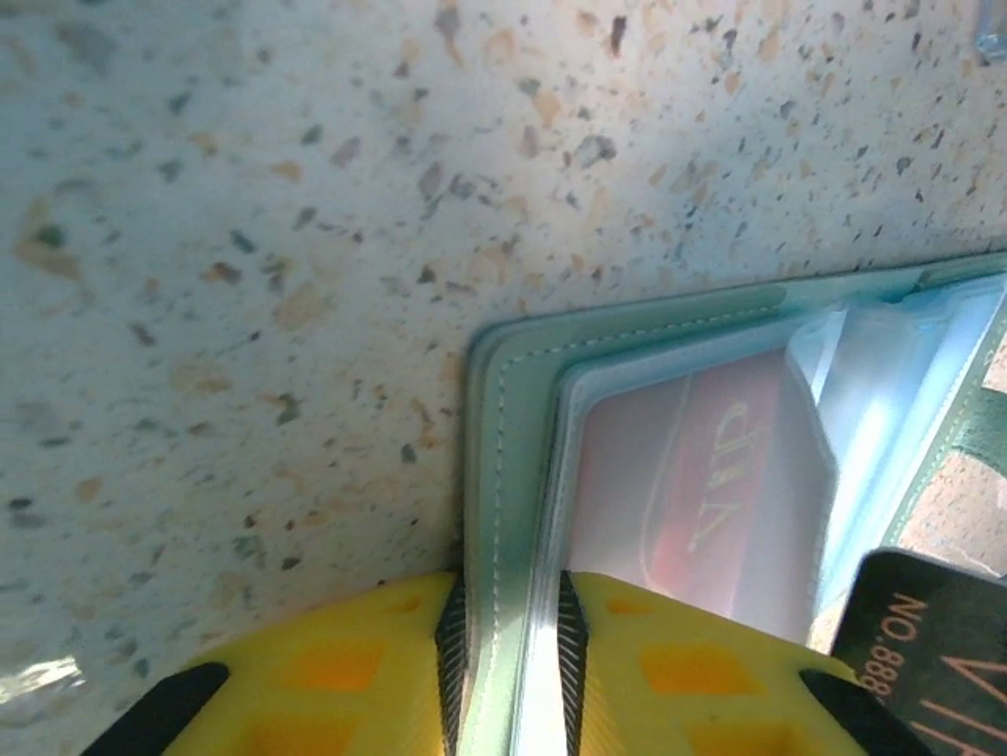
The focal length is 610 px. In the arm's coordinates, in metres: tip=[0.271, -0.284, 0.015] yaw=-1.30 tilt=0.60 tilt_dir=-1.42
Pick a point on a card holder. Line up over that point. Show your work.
Card holder: pixel (499, 473)
Going straight down, the gripper lands at: (511, 602)
Offset right in the image ≈ -0.001 m
Offset up in the image ≈ 0.025 m
Image right, in the arm's axes = (cos(yaw), sin(yaw)) = (cos(-1.30), sin(-1.30)) = (0.267, -0.964)
Image up, in the arm's axes = (-sin(yaw), cos(yaw)) = (0.964, 0.267)
Move = offset right * image right + offset up * image up = -0.001 * (0.267, -0.964) + 0.025 * (0.964, 0.267) = (0.024, 0.008) m
New position = tip + move = (0.271, -0.284) + (0.024, 0.008) = (0.295, -0.276) m
Distance to move = sqrt(0.024^2 + 0.008^2) = 0.025 m
Lined up before moving (within 0.02 m)? 0.025 >= 0.02, so no
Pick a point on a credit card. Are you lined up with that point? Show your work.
Credit card: pixel (693, 489)
Going straight down, the gripper lands at: (511, 602)
Offset right in the image ≈ 0.034 m
Offset up in the image ≈ 0.007 m
Image right, in the arm's axes = (cos(yaw), sin(yaw)) = (cos(-1.30), sin(-1.30)) = (0.267, -0.964)
Image up, in the arm's axes = (-sin(yaw), cos(yaw)) = (0.964, 0.267)
Move = offset right * image right + offset up * image up = 0.034 * (0.267, -0.964) + 0.007 * (0.964, 0.267) = (0.016, -0.031) m
New position = tip + move = (0.271, -0.284) + (0.016, -0.031) = (0.287, -0.315) m
Distance to move = sqrt(0.016^2 + (-0.031)^2) = 0.035 m
Lined up (within 0.02 m)? 0.035 >= 0.02, so no
